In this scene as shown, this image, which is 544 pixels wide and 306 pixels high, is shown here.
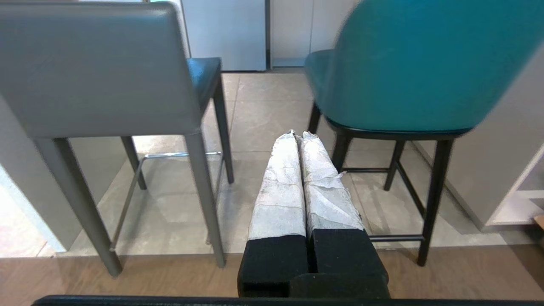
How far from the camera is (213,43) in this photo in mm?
2141

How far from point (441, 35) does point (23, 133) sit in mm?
1061

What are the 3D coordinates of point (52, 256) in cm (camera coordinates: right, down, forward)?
(-76.1, 34.2, 94.8)

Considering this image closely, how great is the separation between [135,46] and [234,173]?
0.87 m

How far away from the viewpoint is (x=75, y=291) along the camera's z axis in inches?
34.49

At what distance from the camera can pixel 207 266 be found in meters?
0.93

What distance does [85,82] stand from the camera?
52.5 centimetres

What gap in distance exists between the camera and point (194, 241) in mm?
1010

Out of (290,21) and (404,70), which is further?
(290,21)

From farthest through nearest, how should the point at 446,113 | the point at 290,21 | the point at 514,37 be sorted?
the point at 290,21 > the point at 446,113 > the point at 514,37

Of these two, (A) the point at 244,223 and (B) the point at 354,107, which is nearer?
(B) the point at 354,107

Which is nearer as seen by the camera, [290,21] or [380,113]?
[380,113]

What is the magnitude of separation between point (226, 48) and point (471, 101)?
76.83 inches

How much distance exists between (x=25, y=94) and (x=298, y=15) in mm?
1957

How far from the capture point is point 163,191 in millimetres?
1208

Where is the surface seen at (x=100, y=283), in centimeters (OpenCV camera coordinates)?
(-55.4, 40.3, 88.0)

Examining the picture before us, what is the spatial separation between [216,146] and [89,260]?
0.76 m

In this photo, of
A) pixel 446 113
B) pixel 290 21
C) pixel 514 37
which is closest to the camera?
pixel 514 37

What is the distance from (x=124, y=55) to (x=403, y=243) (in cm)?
103.0

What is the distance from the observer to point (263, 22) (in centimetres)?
205.7

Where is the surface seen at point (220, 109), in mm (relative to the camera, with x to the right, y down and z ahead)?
(-192, -179, 1009)

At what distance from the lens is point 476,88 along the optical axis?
0.51 meters

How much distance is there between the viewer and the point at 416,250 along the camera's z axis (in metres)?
0.98
